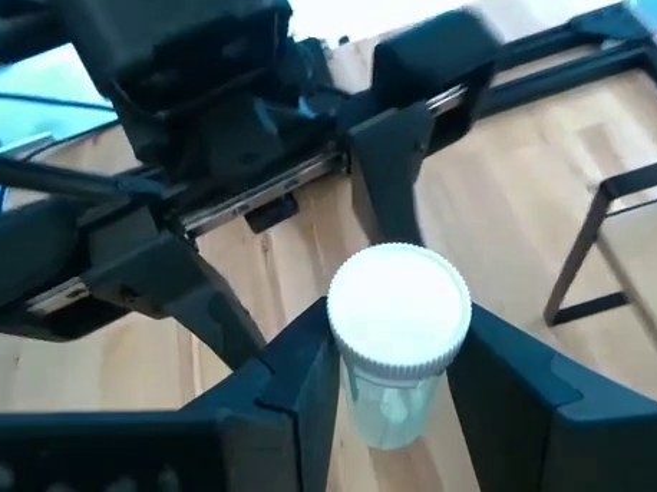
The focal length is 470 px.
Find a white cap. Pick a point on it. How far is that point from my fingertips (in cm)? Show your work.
Where the fingertips would meet: pixel (398, 314), depth ≈ 10.9 cm
White cap: pixel (399, 303), depth ≈ 8.6 cm
Ahead = object depth − fingertip depth = 8.6 − 10.9 = -2.3 cm
Right of the fingertips ≈ -0.2 cm
Down from the fingertips ≈ -0.6 cm
Distance = √(ahead² + right² + down²) = √((-2.3)² + (-0.2)² + (-0.6)²) = 2.4 cm
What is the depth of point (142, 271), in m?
0.14
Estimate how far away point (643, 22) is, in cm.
47.4
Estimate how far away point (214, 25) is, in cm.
10.7
